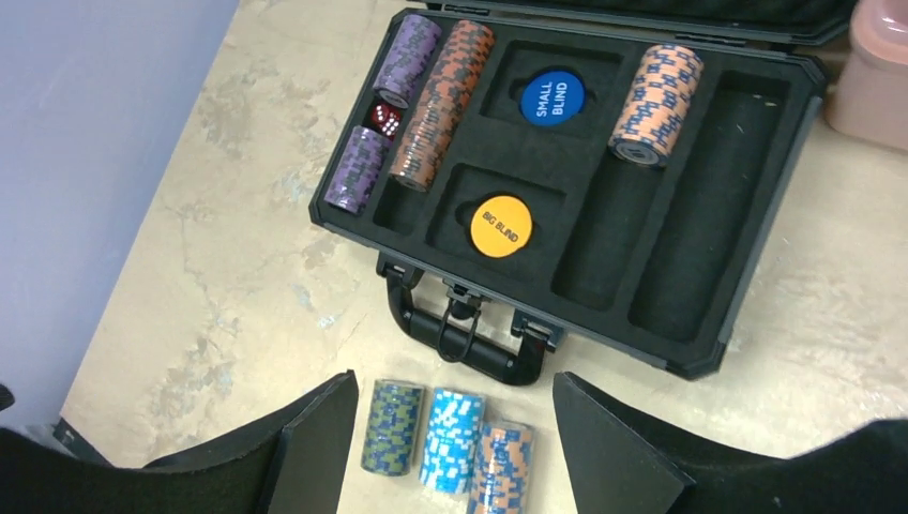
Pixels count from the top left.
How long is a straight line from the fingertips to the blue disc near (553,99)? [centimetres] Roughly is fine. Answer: 27 centimetres
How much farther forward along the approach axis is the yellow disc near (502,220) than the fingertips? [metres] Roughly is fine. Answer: 0.20 metres
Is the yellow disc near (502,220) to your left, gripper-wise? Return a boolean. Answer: false
